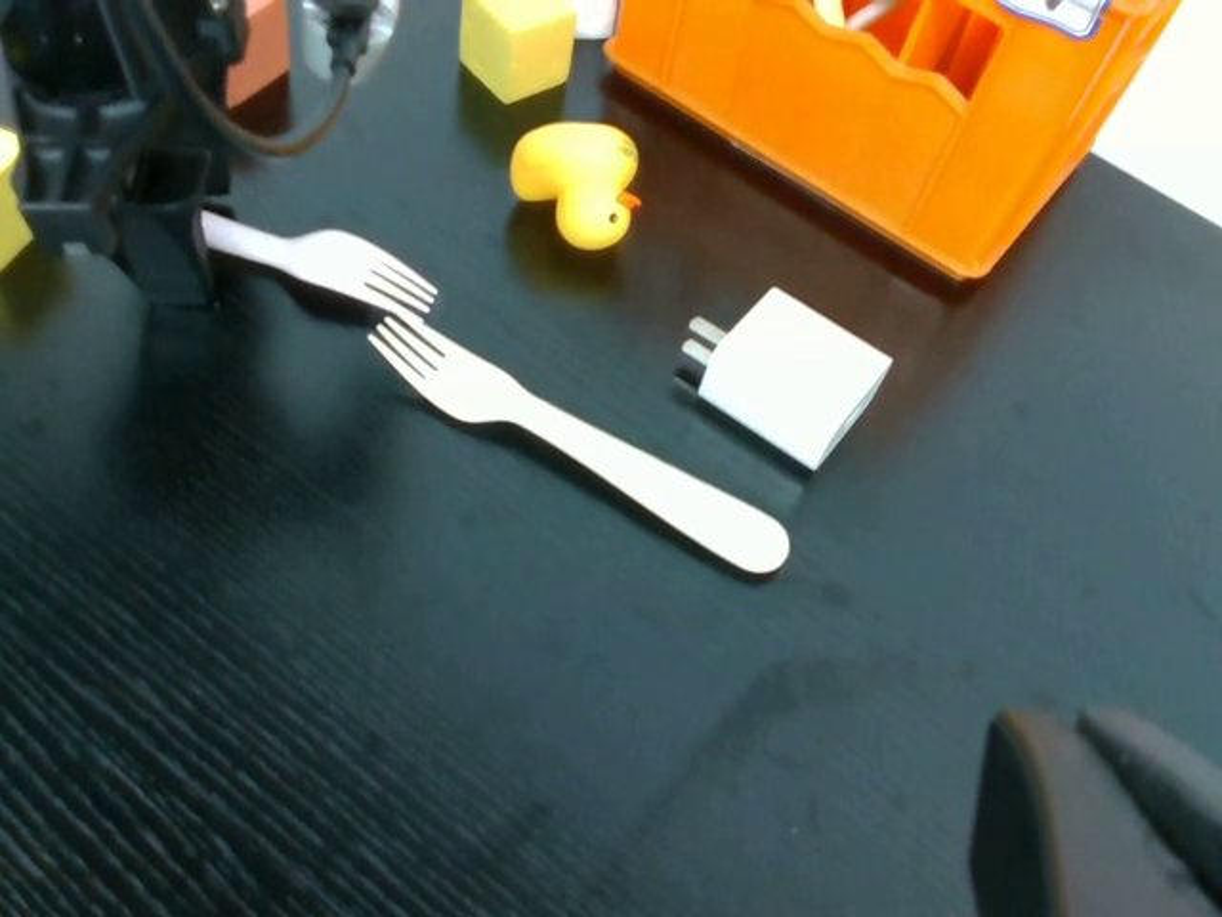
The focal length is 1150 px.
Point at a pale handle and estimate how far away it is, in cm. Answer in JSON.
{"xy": [749, 539], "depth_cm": 39.5}
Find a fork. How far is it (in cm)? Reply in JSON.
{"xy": [455, 381], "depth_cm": 41.1}
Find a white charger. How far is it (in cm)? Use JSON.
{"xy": [787, 373], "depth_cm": 40.8}
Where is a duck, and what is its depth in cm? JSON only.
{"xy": [575, 163], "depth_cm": 44.6}
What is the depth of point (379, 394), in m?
0.41
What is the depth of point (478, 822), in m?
0.33
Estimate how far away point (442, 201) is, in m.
0.46
